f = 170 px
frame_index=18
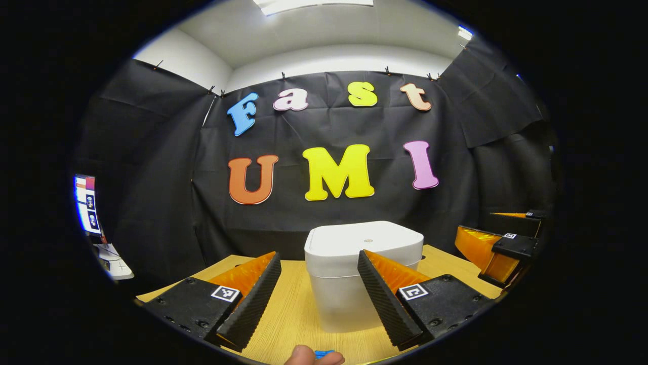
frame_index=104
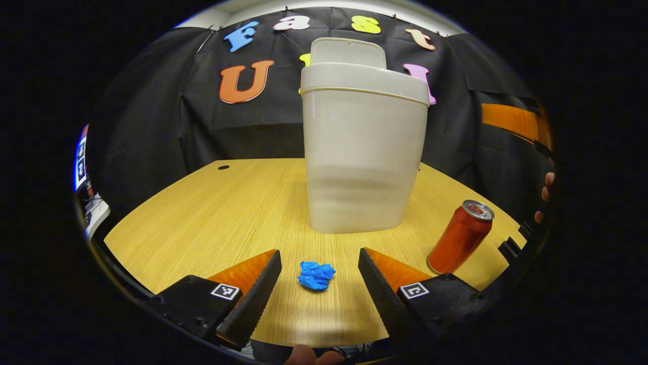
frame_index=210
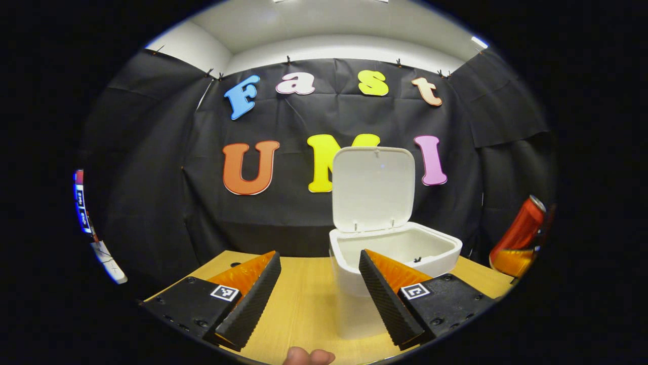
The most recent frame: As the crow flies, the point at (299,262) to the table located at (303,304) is 27 cm.
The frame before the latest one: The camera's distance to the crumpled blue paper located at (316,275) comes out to 15 cm.
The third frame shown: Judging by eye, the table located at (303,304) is 33 cm from the camera.
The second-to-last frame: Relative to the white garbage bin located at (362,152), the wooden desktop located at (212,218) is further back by 7 cm.
